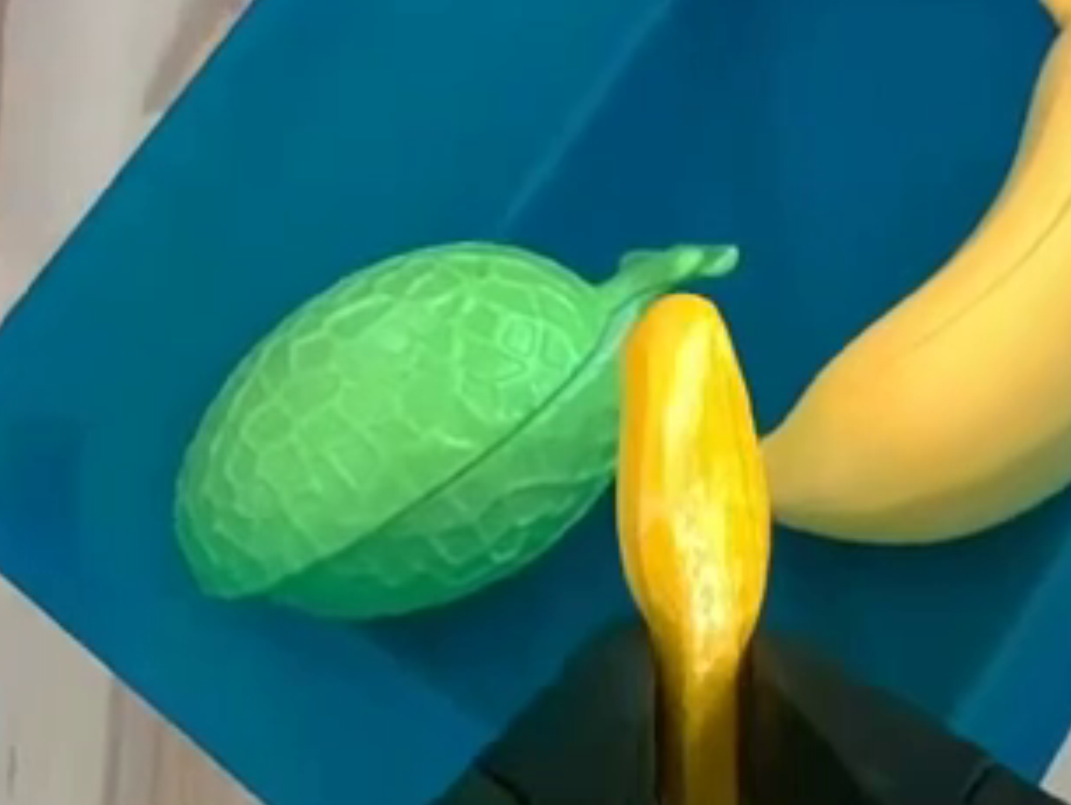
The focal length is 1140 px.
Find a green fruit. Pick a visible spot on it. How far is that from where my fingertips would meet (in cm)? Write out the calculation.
Where the fingertips would meet: pixel (724, 665), depth ≈ 10.9 cm
Green fruit: pixel (397, 460), depth ≈ 14.2 cm
Forward = object depth − fingertip depth = 14.2 − 10.9 = 3.3 cm
Right of the fingertips ≈ -3.8 cm
Down from the fingertips ≈ -2.0 cm
Straight-line distance = √(forward² + right² + down²) = √(3.3² + (-3.8)² + (-2.0)²) = 5.4 cm
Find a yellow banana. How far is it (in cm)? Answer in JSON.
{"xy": [1013, 369], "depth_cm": 14.5}
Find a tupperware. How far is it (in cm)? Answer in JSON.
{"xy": [586, 54], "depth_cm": 19.4}
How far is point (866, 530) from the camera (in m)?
0.155
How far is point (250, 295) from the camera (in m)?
0.158
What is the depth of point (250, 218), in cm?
15.3
